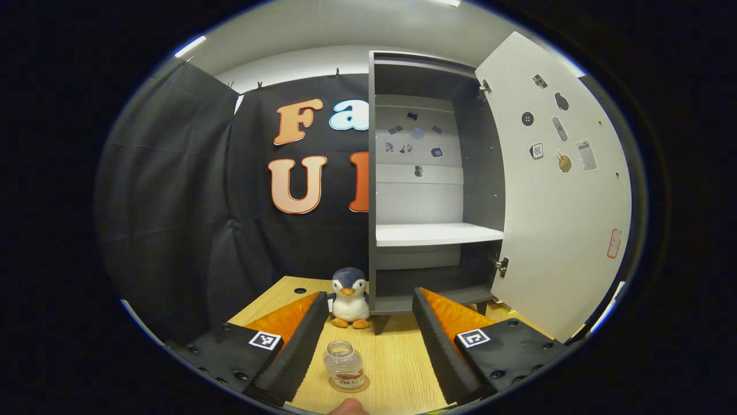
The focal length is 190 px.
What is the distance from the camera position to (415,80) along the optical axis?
1.652 feet

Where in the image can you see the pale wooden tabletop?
(398, 357)

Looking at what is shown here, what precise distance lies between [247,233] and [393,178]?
0.834 meters

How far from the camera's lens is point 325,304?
5.34 inches

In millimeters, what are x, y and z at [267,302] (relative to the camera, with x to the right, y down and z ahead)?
(-391, 413, 561)

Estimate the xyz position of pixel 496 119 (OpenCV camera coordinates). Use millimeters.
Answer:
(366, -293, 363)

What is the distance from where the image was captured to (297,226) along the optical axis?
860mm

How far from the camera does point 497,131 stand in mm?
381

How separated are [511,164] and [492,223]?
0.681 feet

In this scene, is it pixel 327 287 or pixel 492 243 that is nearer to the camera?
pixel 492 243

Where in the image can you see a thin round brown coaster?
(364,384)

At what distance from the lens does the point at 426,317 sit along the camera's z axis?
10.0cm

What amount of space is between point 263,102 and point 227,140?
36.4 centimetres

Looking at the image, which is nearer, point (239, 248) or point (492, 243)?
point (492, 243)

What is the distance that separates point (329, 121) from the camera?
856mm

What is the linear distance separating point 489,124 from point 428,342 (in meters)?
0.610

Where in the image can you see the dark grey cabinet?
(429, 190)

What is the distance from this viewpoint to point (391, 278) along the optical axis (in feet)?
1.915

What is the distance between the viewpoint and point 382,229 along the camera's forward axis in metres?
0.533

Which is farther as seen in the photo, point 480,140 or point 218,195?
point 218,195

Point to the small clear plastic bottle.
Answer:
(344,363)

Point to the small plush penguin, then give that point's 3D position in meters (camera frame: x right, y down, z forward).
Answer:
(350, 297), at (-0.046, 0.276, 0.462)
